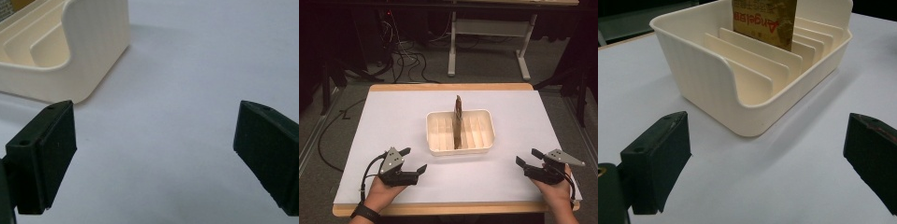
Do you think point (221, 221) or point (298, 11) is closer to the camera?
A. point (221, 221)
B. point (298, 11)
A
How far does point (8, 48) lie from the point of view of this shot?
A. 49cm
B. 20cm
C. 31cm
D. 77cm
B
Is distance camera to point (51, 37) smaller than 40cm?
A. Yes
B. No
A
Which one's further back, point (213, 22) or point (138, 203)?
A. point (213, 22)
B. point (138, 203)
A
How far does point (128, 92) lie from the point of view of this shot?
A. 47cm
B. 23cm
B
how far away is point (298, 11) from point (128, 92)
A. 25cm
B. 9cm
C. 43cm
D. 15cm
A
